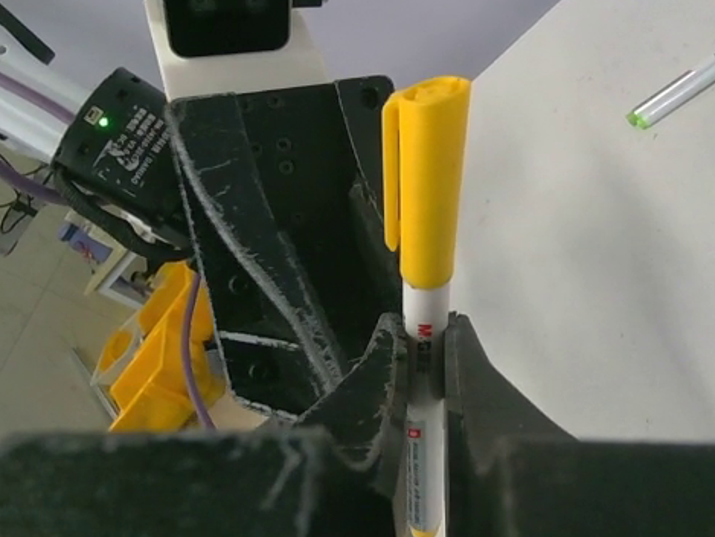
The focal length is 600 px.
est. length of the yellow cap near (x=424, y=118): 0.04 m
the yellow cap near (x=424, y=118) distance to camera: 0.10 m
